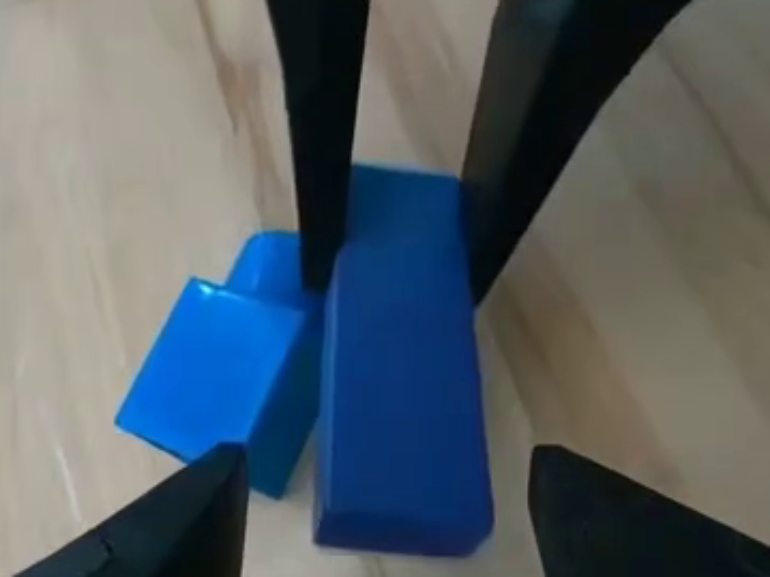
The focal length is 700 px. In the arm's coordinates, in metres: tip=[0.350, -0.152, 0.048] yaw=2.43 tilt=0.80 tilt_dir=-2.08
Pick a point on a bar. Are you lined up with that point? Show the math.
Bar: pixel (397, 402)
Where the gripper would land if lowered straight down: (389, 486)
Gap right in the picture ≈ 0.002 m
Gap up in the picture ≈ 0.011 m
Picture right, in the arm's axes = (cos(yaw), sin(yaw)) = (cos(2.43), sin(2.43)) = (-0.757, 0.653)
Picture up, in the arm's axes = (-sin(yaw), cos(yaw)) = (-0.653, -0.757)
Move = gap right × picture right + gap up × picture up = 0.002 × (-0.757, 0.653) + 0.011 × (-0.653, -0.757) = (-0.009, -0.007) m
Target = tip + move = (0.350, -0.152) + (-0.009, -0.007) = (0.341, -0.159) m
Length of the move = √((-0.009)² + (-0.007)²) = 0.011 m
Lined up (within 0.02 m)? 0.011 < 0.02, so yes
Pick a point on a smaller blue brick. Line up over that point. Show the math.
Smaller blue brick: pixel (213, 380)
Where the gripper would land if lowered straight down: (389, 486)
Gap right in the picture ≈ -0.040 m
Gap up in the picture ≈ 0.031 m
Picture right, in the arm's axes = (cos(yaw), sin(yaw)) = (cos(2.43), sin(2.43)) = (-0.757, 0.653)
Picture up, in the arm's axes = (-sin(yaw), cos(yaw)) = (-0.653, -0.757)
Move = gap right × picture right + gap up × picture up = -0.040 × (-0.757, 0.653) + 0.031 × (-0.653, -0.757) = (0.010, -0.050) m
Target = tip + move = (0.350, -0.152) + (0.010, -0.050) = (0.360, -0.202) m
Length of the move = √(0.010² + (-0.050)²) = 0.051 m
Already lined up (within 0.02 m)? 0.051 ≥ 0.02, so no
